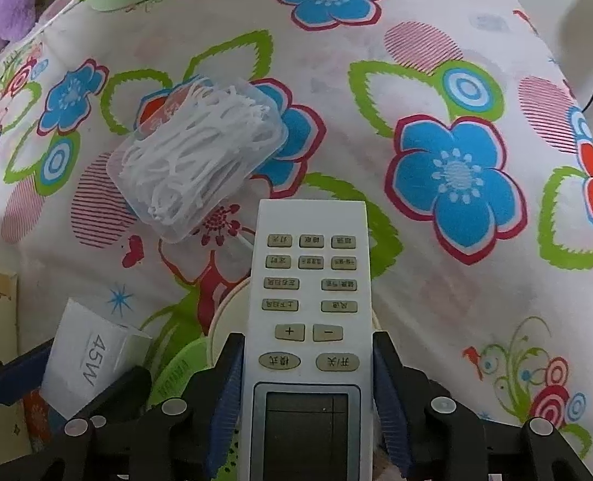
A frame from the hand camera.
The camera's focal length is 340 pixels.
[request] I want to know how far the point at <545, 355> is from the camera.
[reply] 130 mm
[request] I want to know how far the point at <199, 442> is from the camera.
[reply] 65 mm
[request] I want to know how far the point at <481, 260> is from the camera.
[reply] 147 mm
